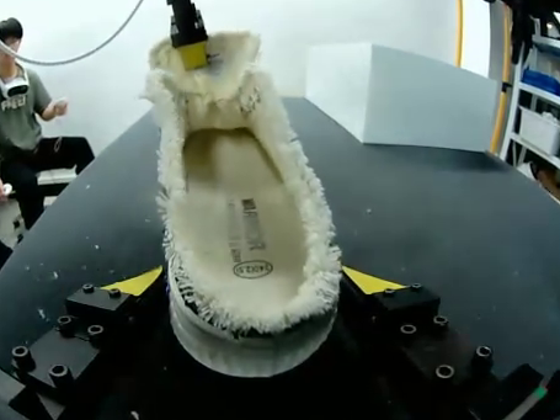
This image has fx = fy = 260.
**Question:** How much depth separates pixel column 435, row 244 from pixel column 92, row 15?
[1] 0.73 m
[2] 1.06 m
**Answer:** 1

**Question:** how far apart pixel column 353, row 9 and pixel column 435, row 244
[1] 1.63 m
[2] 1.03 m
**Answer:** 1

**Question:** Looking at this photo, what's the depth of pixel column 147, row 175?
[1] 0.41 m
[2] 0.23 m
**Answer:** 2

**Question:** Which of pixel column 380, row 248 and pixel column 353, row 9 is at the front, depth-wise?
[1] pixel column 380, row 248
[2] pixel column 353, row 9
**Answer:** 1

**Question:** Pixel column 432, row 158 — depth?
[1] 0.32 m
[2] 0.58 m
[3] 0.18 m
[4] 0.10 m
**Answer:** 1

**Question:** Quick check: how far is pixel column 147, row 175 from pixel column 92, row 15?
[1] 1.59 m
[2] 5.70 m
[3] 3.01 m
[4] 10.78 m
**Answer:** 1

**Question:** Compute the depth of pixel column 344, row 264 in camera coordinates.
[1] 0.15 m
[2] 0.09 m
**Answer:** 1

